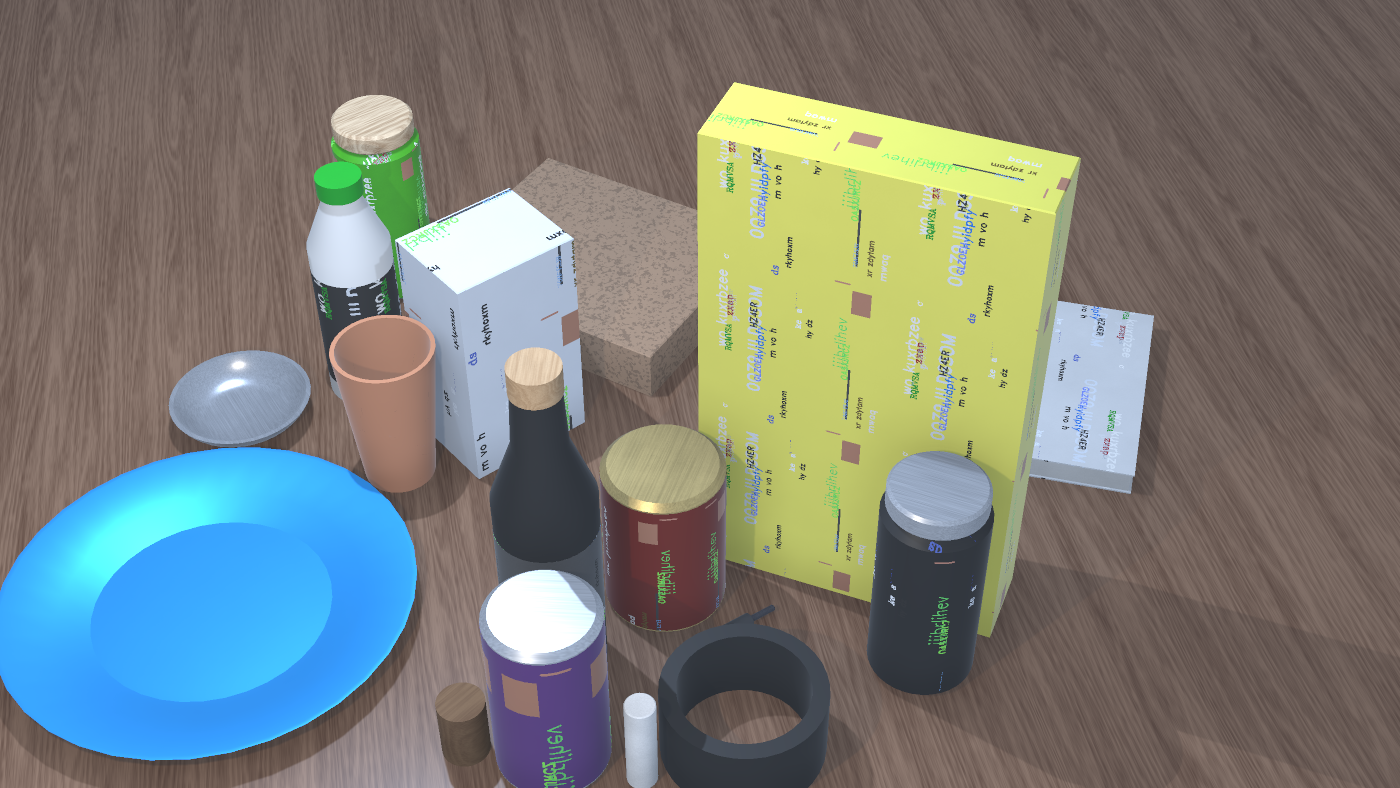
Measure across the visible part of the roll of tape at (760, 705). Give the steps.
Real size ≈ 9.4 cm
Edges: (658, 705), (829, 705)
Size in the image = 829 − 658 = 171 px
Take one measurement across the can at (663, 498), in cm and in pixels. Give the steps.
Real size ≈ 12.6 cm
Edges: (663, 424), (663, 631)
Size in the image = 631 − 424 = 207 px
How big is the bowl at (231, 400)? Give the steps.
Real size ≈ 9.4 cm
Edges: (170, 412), (310, 385)
Size in the image = √((310 − 170)² + (412 − 385)²) = 143 px
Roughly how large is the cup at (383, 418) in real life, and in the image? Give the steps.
Real size ≈ 11.5 cm
Edges: (381, 315), (385, 490)
Size in the image = √((385 − 381)² + (490 − 315)²) = 175 px
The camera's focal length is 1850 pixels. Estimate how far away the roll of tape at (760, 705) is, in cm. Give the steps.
Depth = focal length × real size / size in the image = 1850 × 9.4 / 171 = 101.7 cm
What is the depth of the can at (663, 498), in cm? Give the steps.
Depth = focal length × real size / size in the image = 1850 × 12.6 / 207 = 112.6 cm
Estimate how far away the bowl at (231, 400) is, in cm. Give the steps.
Depth = focal length × real size / size in the image = 1850 × 9.4 / 143 = 121.6 cm
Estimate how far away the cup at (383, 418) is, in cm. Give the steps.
Depth = focal length × real size / size in the image = 1850 × 11.5 / 175 = 121.6 cm
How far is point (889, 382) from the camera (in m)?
1.02
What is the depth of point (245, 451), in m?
1.21
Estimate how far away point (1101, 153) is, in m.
1.50
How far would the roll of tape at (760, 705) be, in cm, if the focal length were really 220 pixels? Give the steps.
Depth = focal length × real size / size in the image = 220 × 9.4 / 171 = 12.1 cm
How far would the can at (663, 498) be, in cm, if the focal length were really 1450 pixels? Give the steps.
Depth = focal length × real size / size in the image = 1450 × 12.6 / 207 = 88.3 cm
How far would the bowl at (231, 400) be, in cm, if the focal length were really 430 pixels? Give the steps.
Depth = focal length × real size / size in the image = 430 × 9.4 / 143 = 28.3 cm
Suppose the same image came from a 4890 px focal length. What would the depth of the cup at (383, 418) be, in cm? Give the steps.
Depth = focal length × real size / size in the image = 4890 × 11.5 / 175 = 321.3 cm
